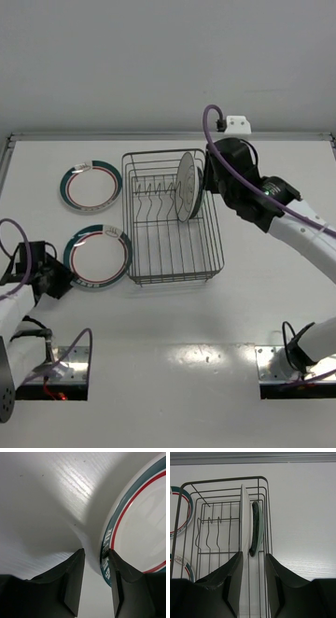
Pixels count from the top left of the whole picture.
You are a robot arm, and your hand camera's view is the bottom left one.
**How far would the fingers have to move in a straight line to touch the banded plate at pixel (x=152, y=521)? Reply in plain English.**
The banded plate at pixel (x=152, y=521) is located 0.076 m from the end effector's fingertips.

